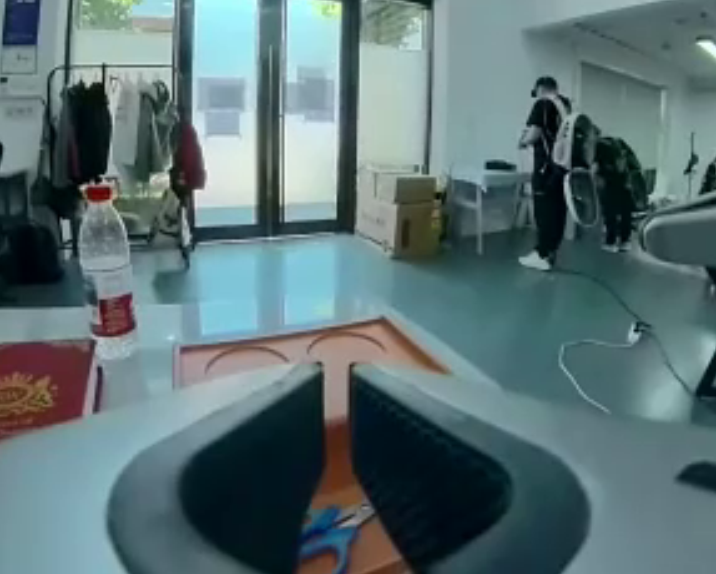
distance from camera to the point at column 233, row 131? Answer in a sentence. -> The depth of the point at column 233, row 131 is 299.3 cm.
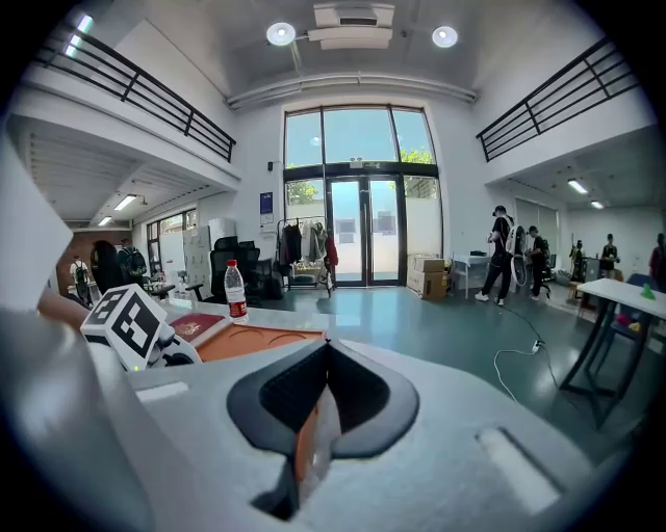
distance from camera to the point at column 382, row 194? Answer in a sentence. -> The depth of the point at column 382, row 194 is 317.9 cm.
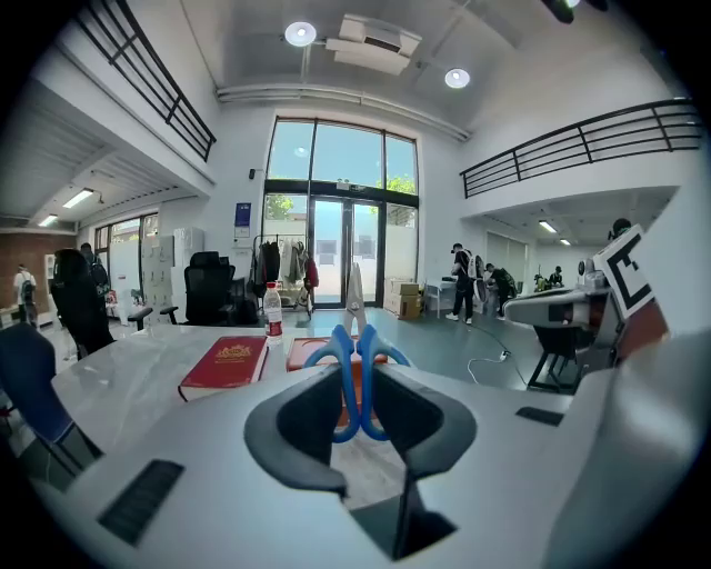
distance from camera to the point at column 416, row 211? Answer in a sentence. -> The depth of the point at column 416, row 211 is 388.5 cm.
